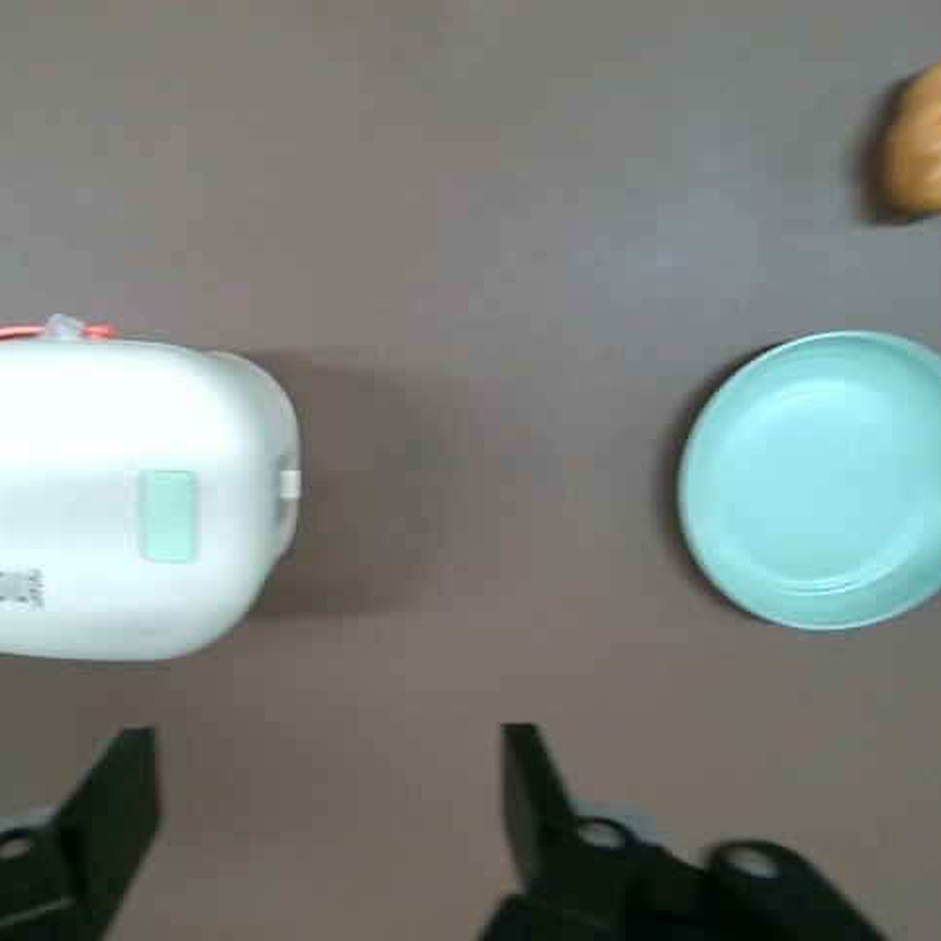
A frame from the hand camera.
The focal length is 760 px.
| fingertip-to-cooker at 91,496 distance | 9.6 inches |
